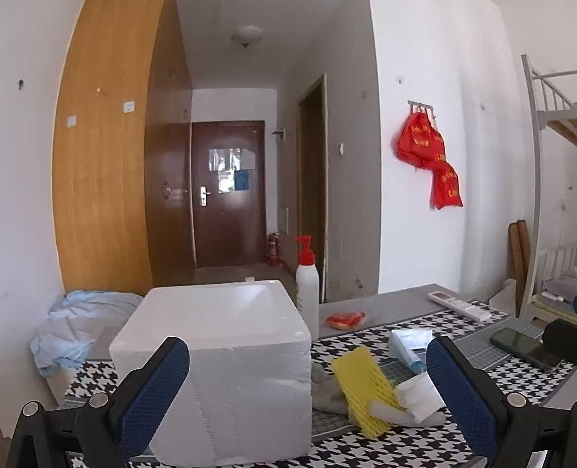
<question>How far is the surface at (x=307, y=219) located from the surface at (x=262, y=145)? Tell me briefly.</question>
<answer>About 1.52m apart.</answer>
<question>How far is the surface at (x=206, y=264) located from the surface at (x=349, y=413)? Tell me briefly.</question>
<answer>About 3.83m apart.</answer>
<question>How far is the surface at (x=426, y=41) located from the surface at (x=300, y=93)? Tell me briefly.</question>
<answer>About 1.60m apart.</answer>
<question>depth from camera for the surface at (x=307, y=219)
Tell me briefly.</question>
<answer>Depth: 3.03m.</answer>
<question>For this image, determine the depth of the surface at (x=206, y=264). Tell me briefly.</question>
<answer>Approximately 3.91m.</answer>
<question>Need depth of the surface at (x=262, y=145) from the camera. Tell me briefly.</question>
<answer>It's about 3.91m away.</answer>
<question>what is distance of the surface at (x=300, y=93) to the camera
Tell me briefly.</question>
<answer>About 2.85m.</answer>
